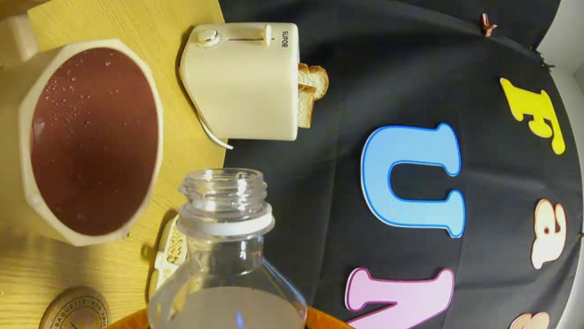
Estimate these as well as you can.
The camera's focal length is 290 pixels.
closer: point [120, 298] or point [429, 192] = point [120, 298]
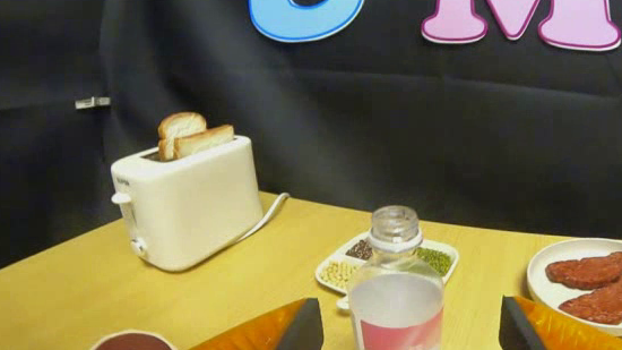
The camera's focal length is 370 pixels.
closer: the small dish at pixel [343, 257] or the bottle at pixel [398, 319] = the bottle
